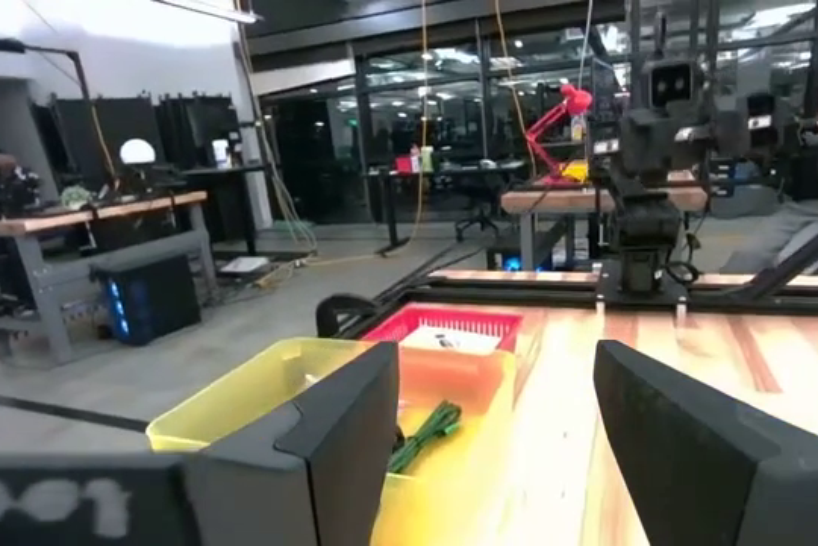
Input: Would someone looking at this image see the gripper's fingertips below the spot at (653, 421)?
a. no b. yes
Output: a
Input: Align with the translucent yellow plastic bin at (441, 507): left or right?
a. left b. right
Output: a
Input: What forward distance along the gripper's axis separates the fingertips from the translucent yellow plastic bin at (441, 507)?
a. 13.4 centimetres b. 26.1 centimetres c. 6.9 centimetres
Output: a
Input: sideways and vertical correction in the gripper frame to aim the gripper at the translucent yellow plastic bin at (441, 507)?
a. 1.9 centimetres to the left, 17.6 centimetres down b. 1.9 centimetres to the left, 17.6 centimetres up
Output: a
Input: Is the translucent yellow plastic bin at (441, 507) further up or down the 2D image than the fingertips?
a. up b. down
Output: b
